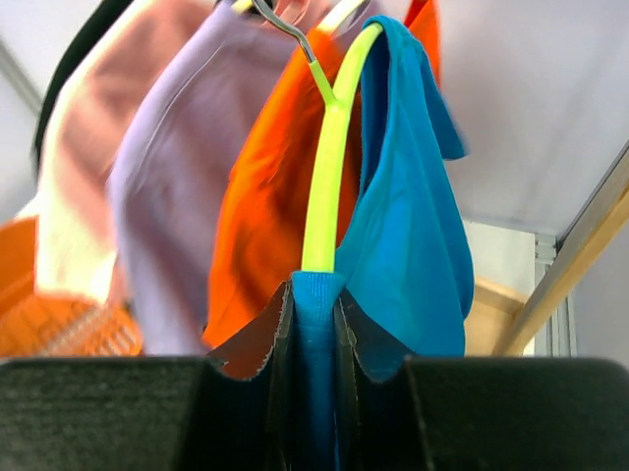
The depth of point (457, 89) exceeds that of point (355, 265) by 39.5 centimetres.
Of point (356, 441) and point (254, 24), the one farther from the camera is point (254, 24).
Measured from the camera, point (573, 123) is 56.4 centimetres away.
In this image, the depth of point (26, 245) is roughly 65.9 centimetres.
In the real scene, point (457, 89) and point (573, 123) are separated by 17.6 centimetres, point to point.
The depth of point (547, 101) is 55.2 centimetres.
